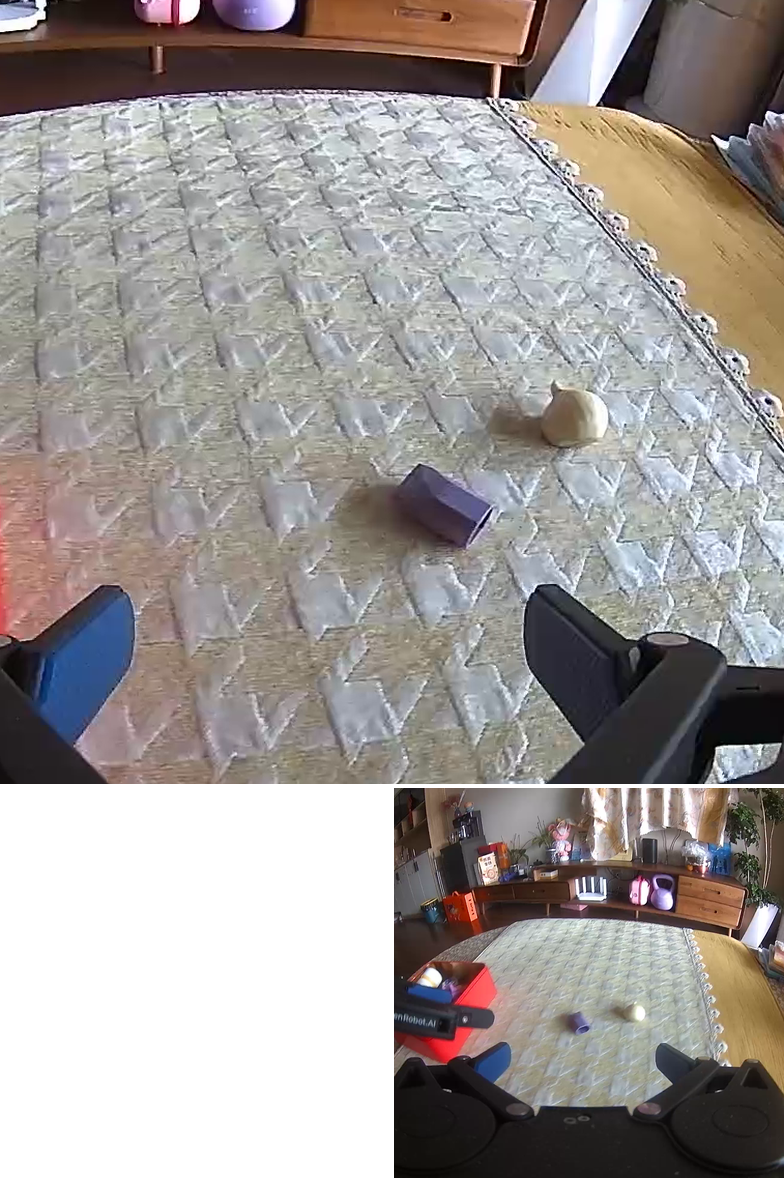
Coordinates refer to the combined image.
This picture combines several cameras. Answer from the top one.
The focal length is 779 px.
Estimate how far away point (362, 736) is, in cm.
24.4
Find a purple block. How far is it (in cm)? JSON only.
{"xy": [445, 505], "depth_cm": 29.6}
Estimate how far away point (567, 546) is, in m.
0.307
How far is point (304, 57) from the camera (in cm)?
161.6
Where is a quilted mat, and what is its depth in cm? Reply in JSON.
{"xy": [184, 262], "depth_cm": 40.7}
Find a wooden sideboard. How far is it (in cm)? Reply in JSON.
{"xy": [133, 3], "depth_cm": 144.0}
